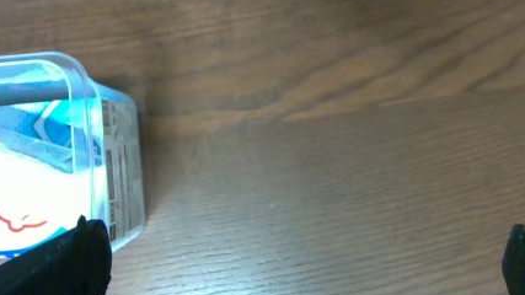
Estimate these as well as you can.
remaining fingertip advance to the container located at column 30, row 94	7 in
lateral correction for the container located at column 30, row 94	left
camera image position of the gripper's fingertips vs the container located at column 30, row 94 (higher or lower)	lower
